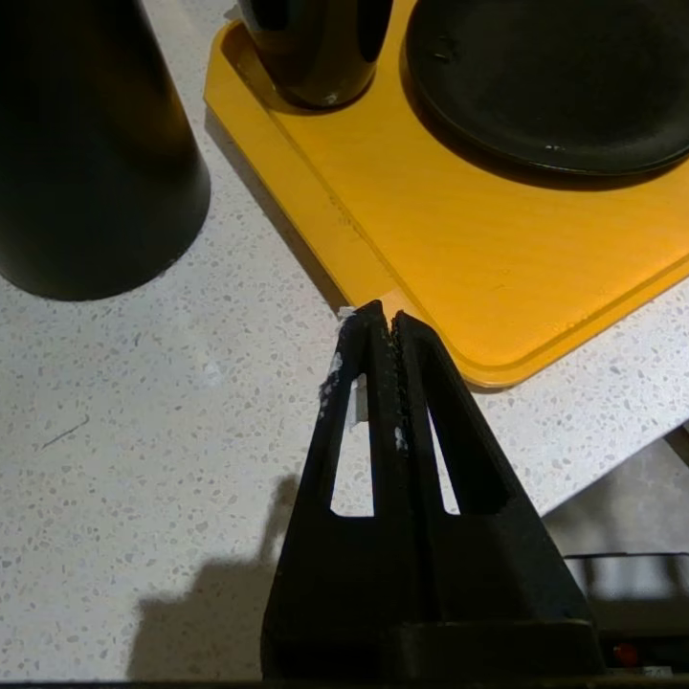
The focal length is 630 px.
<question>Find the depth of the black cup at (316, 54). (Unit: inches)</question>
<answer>approx. 14.2 inches</answer>
